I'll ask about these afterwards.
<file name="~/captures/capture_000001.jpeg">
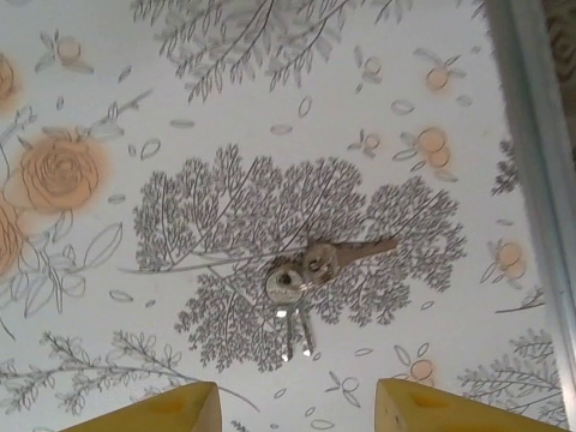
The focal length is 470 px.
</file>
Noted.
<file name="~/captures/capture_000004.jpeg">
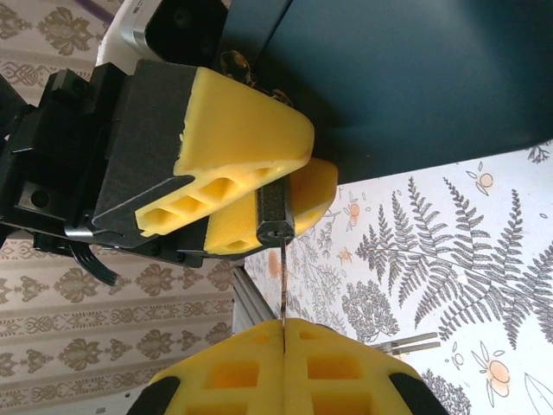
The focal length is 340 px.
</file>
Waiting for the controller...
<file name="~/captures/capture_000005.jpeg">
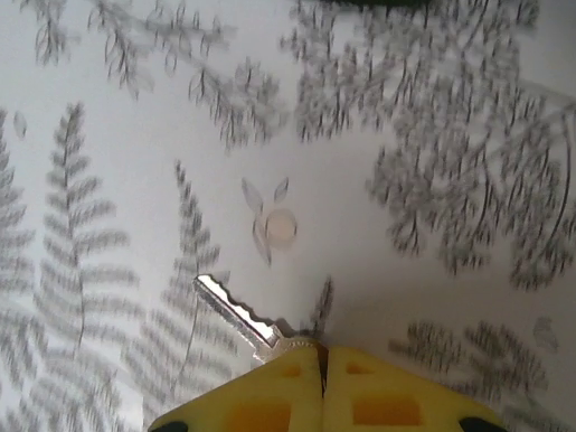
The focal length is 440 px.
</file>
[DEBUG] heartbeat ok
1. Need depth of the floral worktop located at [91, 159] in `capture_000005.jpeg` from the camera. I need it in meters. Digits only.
0.105
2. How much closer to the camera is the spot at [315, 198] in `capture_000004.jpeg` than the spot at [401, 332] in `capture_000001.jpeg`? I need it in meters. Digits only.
0.075
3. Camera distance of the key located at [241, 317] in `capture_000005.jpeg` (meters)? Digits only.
0.101
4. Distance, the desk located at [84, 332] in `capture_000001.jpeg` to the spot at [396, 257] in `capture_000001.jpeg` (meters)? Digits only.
0.126
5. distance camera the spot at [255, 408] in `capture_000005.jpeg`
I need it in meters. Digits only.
0.072
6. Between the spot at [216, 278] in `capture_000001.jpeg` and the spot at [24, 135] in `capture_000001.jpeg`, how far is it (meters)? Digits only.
0.087
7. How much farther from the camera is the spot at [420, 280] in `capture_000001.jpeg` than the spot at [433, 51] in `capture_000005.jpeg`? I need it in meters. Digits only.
0.102
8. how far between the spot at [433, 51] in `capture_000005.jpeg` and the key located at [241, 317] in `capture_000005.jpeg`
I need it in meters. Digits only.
0.073
